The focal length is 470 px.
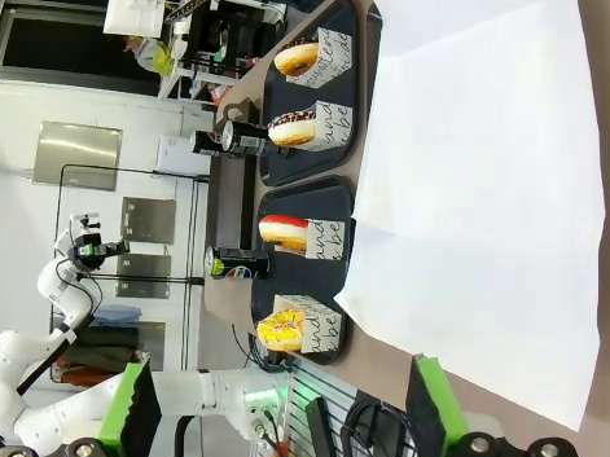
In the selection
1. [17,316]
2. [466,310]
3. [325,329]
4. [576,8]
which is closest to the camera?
[576,8]

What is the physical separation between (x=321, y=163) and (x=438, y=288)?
293mm

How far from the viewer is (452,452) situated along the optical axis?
0.089 metres

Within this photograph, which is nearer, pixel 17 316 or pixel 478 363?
pixel 478 363

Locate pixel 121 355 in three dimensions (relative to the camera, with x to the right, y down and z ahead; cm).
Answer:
(-135.1, 94.2, 322.8)

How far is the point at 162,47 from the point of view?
240.5 centimetres

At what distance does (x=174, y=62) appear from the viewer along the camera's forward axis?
2.292 meters

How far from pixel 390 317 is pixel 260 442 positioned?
0.607m

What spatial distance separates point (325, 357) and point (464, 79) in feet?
1.285

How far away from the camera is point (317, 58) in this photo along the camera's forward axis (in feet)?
1.950

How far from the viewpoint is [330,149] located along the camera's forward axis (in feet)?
2.146

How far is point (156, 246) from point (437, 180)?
124.63 inches

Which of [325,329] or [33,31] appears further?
[33,31]

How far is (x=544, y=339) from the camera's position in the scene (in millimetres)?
320

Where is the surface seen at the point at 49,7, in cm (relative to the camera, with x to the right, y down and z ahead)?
(-201.8, -182.7, 314.5)

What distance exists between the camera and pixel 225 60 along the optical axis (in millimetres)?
2461

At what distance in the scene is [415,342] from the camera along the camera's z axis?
0.445 metres

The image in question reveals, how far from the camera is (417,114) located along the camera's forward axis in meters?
0.467

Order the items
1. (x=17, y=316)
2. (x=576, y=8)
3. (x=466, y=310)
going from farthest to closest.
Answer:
(x=17, y=316) > (x=466, y=310) > (x=576, y=8)

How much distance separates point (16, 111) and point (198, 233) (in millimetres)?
1735

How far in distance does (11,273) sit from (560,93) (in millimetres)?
3644

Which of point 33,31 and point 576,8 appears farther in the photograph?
point 33,31

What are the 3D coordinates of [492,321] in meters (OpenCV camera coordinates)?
(0.158, 0.076, 0.371)
